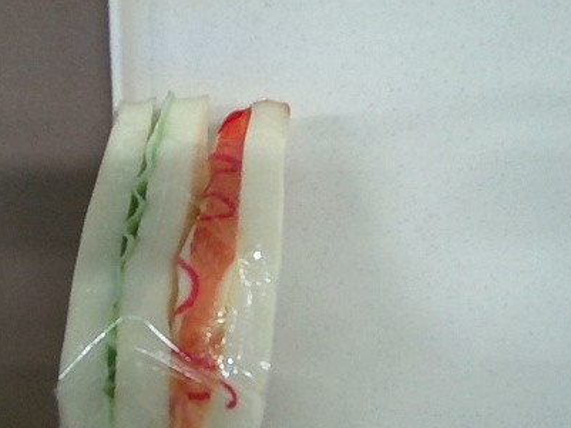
Question: What's the depth of the sandwich near [174, 346] in this frame? Give it in meters.
Answer: 0.118 m.

Question: What's the depth of the point at [175, 3] in this frame? Give it in meters.
Answer: 0.186 m.

Question: What's the depth of the point at [395, 334] in this frame? Give it in meters.
Answer: 0.209 m.

Question: What's the depth of the point at [530, 4] in this frame? Give it in meters.
Answer: 0.193 m.

